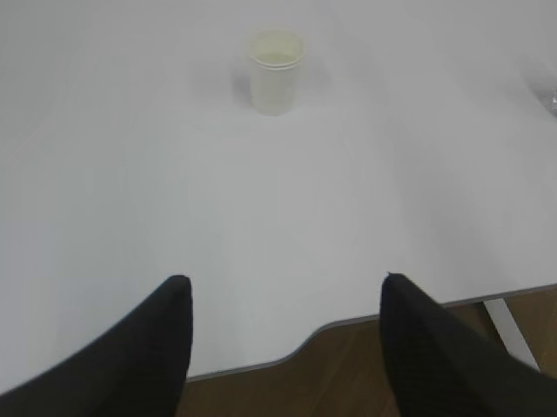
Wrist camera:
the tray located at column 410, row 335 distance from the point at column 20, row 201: No tray in view.
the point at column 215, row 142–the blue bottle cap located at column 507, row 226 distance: No blue bottle cap in this image.
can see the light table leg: Y.
